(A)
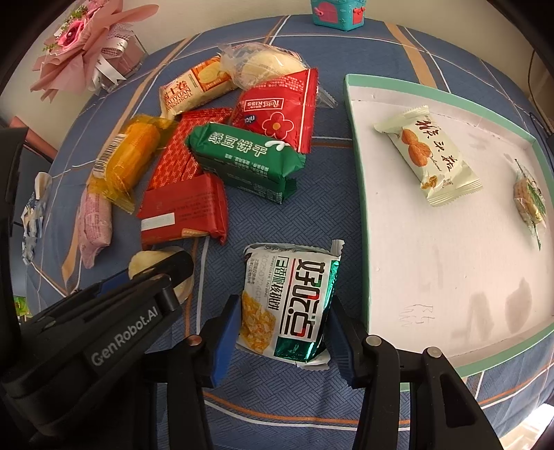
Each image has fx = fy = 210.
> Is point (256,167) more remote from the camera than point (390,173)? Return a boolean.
False
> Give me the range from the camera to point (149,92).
Approx. 0.226m
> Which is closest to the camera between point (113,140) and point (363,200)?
Point (363,200)
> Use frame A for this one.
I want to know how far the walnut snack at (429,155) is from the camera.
Approx. 0.114m
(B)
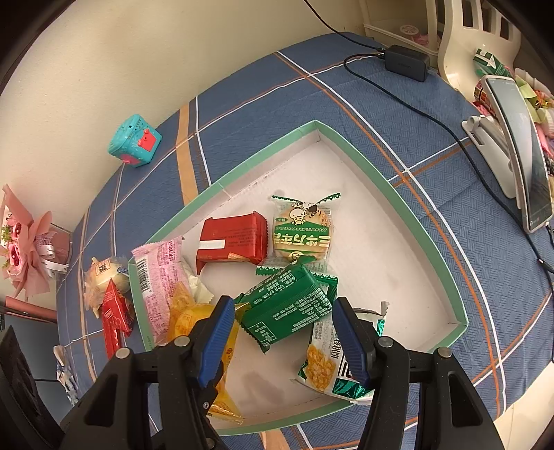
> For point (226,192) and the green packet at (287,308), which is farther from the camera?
Point (226,192)
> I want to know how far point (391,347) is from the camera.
Approx. 0.066m
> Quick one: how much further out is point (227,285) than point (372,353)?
Approx. 0.137m
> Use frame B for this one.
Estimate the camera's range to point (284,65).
Approx. 0.283m
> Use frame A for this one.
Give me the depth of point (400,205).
Approx. 0.131m
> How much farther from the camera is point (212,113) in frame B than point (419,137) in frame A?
0.178m
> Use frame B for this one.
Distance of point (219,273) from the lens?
Approx. 0.209m
